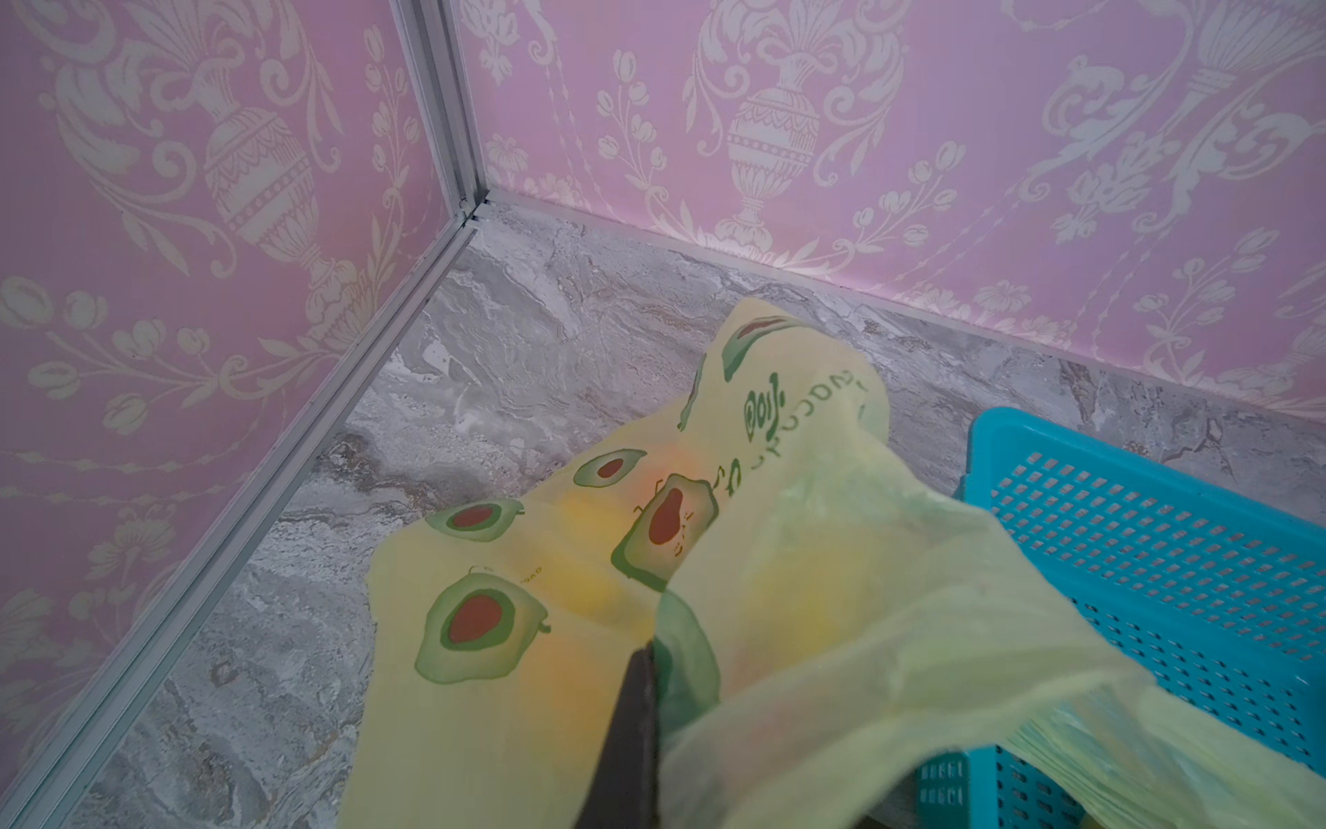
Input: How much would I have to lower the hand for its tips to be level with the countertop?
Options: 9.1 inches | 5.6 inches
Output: 9.1 inches
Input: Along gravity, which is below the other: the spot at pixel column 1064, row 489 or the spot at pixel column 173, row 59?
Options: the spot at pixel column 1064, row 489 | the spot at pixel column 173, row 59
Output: the spot at pixel column 1064, row 489
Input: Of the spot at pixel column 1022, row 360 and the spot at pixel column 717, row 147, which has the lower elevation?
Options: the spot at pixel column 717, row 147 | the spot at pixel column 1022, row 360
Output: the spot at pixel column 1022, row 360
